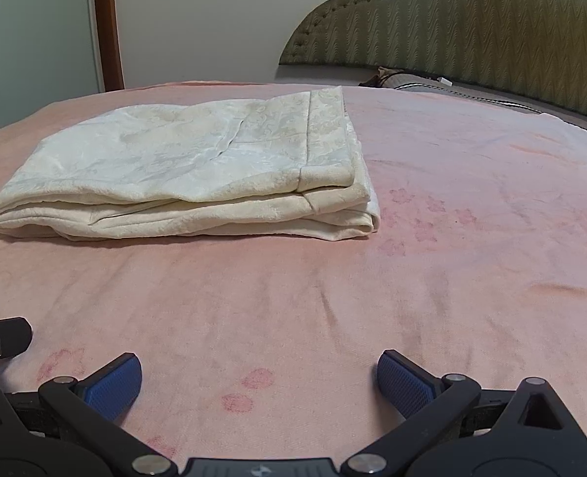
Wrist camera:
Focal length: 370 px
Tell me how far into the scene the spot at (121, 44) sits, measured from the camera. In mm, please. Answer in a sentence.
The spot at (121, 44) lies at roughly 1331 mm from the camera.
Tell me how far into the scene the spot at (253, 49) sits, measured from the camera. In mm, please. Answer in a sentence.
The spot at (253, 49) lies at roughly 1330 mm from the camera.
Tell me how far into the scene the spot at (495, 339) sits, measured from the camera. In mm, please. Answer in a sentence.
The spot at (495, 339) lies at roughly 156 mm from the camera.
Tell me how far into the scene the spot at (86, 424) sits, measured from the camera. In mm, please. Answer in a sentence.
The spot at (86, 424) lies at roughly 61 mm from the camera.
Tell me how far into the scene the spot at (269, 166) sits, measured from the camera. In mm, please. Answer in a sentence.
The spot at (269, 166) lies at roughly 243 mm from the camera.
